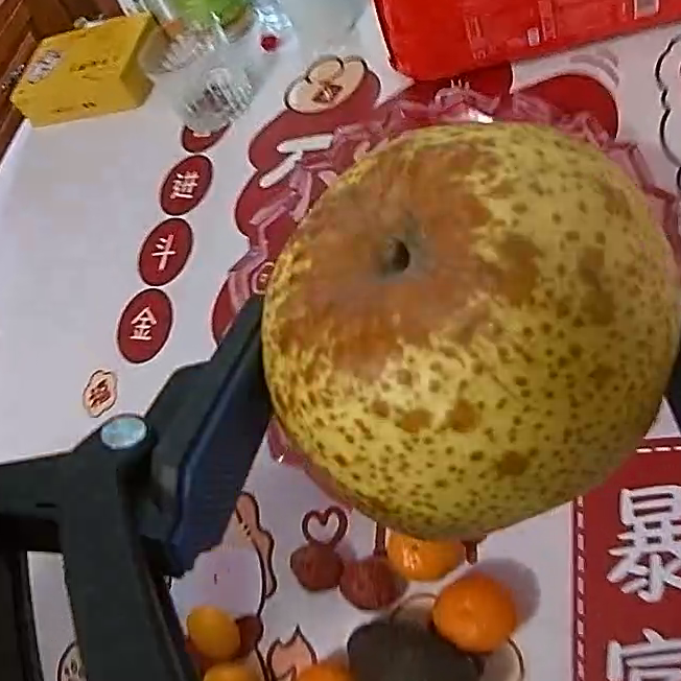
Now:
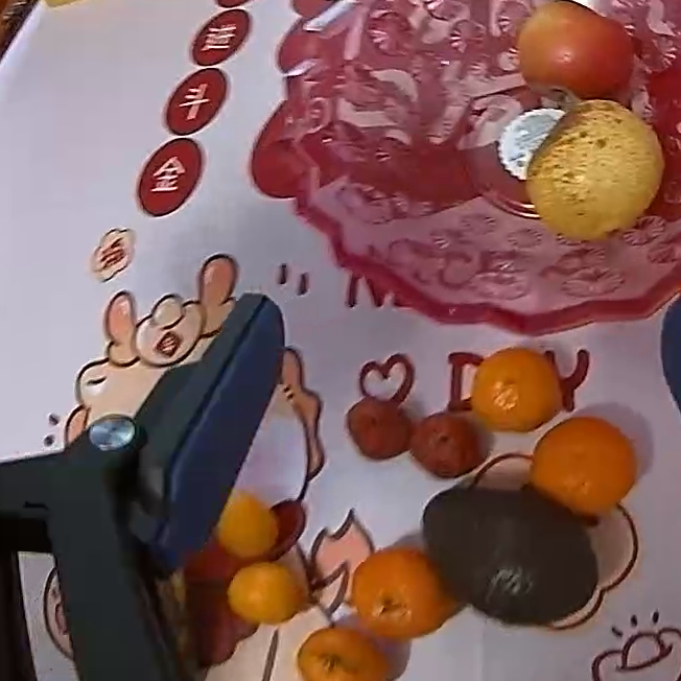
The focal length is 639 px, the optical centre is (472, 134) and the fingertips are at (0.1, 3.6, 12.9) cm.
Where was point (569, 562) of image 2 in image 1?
out of view
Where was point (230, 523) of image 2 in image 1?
[201, 629]
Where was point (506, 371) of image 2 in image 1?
[412, 539]
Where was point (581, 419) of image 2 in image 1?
[475, 575]
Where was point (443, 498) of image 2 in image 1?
[363, 630]
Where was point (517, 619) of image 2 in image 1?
out of view
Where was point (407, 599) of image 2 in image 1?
out of view
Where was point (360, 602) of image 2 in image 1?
out of view
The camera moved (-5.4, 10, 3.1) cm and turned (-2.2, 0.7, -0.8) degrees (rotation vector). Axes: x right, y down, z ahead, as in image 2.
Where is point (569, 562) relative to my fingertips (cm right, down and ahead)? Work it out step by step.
Match in image 1: out of view, so can't triangulate
Depth: about 20.6 cm
Right of the camera: about 3.8 cm
Down from the camera: about 16.7 cm
Offset = (right, down, depth) - fingertips = (3.8, 16.7, 20.6) - (0.1, 3.6, 12.9) = (3.7, 13.1, 7.7) cm
Between the fingers? no
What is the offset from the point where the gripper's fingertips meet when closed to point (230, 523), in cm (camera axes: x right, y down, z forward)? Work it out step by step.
Match in image 1: (201, 629)
Lens distortion: too large to triangulate
Depth: about 24.4 cm
Right of the camera: about -11.4 cm
Down from the camera: about 18.3 cm
Offset = (right, down, depth) - fingertips = (-11.4, 18.3, 24.4) - (0.1, 3.6, 12.9) = (-11.5, 14.7, 11.5) cm
Between the fingers? no
